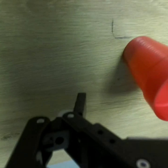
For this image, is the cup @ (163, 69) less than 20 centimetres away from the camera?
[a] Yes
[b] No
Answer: a
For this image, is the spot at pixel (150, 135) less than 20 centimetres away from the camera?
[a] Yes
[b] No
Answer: b
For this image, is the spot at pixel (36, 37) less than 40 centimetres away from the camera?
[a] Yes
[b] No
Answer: a
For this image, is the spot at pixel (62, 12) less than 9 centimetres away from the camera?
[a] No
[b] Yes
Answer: a
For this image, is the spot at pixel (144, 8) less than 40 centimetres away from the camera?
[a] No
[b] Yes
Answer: b
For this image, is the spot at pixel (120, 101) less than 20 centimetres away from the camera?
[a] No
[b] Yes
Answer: a
